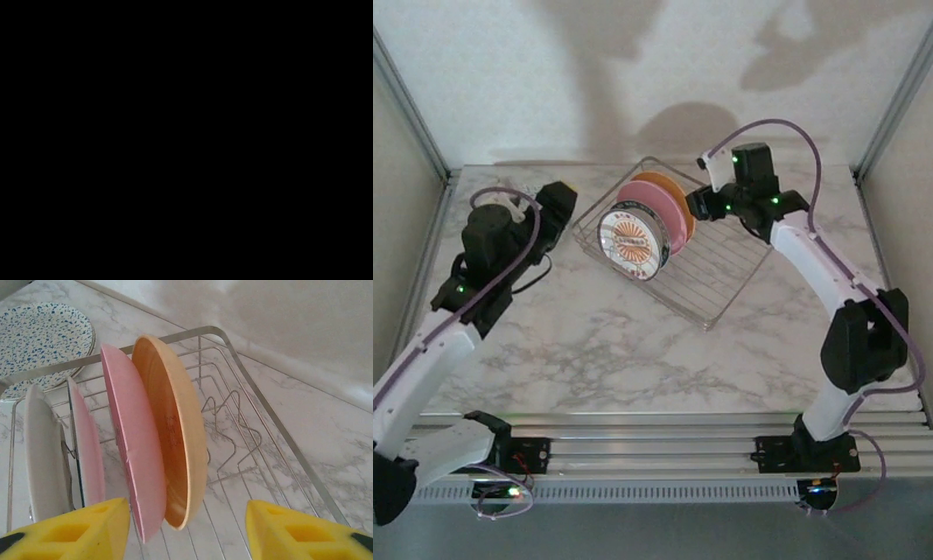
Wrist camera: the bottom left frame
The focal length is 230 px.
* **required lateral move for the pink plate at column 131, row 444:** Left
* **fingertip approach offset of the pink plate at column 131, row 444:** 0.061 metres
